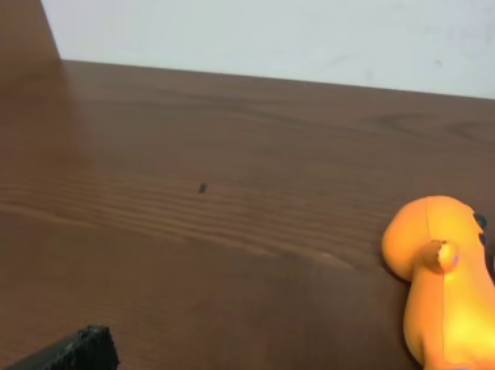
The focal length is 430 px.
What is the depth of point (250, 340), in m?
0.274
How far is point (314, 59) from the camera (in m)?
0.596
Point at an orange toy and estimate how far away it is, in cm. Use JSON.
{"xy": [465, 335], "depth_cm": 22.3}
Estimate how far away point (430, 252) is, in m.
0.256
